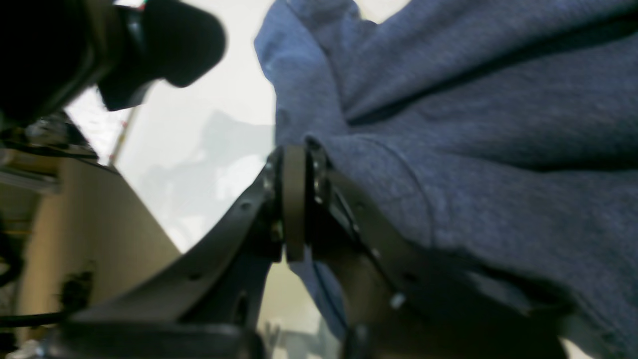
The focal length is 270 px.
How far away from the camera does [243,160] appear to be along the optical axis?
0.259m

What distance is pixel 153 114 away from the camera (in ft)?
1.182

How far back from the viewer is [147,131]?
1.187 ft

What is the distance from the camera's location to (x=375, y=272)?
6.3cm

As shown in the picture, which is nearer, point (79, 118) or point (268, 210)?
point (268, 210)

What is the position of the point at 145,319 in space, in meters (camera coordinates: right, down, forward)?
(-0.029, 0.023, 0.045)

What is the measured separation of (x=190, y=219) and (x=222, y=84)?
14.8cm

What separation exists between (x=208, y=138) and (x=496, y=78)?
10.21 inches

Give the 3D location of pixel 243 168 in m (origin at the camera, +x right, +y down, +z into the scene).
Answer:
(-0.069, -0.010, 0.257)

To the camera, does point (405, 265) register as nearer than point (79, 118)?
Yes

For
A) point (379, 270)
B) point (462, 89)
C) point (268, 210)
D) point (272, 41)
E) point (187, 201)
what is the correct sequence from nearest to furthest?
point (379, 270) → point (268, 210) → point (462, 89) → point (272, 41) → point (187, 201)

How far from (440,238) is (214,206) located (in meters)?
0.218

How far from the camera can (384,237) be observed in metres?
0.069

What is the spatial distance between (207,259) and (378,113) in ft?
0.456

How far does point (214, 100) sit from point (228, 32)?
7.9 centimetres

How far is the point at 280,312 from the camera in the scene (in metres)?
0.215

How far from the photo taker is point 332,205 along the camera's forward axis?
0.086m

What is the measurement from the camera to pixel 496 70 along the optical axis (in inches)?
5.55

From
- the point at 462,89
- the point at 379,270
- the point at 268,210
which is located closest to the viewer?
the point at 379,270

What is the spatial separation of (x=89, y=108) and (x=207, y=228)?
36.2 cm

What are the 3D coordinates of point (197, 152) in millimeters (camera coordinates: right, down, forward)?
(-132, -30, 299)

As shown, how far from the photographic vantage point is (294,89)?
188 mm
